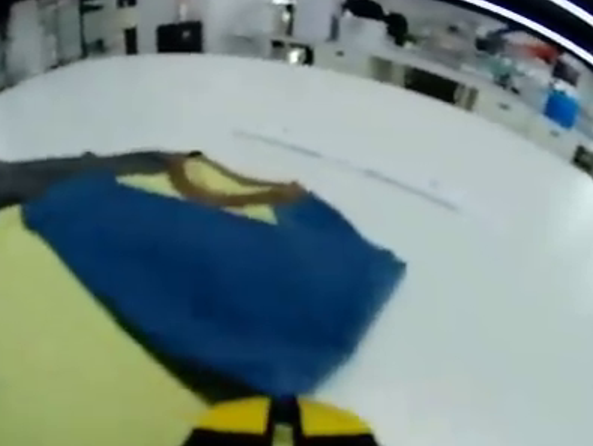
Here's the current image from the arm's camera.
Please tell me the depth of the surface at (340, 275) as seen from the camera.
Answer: approximately 0.202 m
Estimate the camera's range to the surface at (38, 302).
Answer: approximately 0.151 m
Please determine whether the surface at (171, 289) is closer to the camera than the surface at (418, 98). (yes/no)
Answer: yes
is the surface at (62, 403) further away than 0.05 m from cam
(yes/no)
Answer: yes
